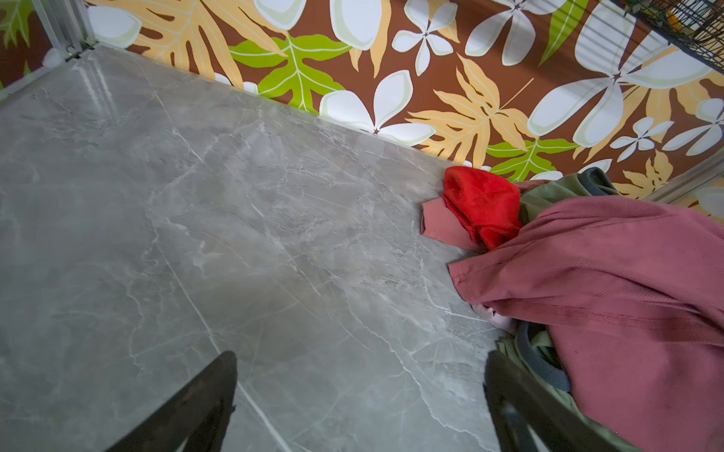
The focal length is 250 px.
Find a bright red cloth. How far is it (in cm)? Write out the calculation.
Position in the image: (481, 196)
Endpoints: (482, 170), (482, 242)
Apparent size = 242 − 170 = 72 px
Real size ≈ 11.4 cm
Depth = focal length × real size ÷ apparent size = 250 × 11.4 ÷ 72 = 39.6 cm
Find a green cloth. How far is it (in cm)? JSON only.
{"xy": [536, 200], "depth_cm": 38.3}
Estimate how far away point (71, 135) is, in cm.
26.5
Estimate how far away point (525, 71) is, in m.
0.428
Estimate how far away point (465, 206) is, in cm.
37.3
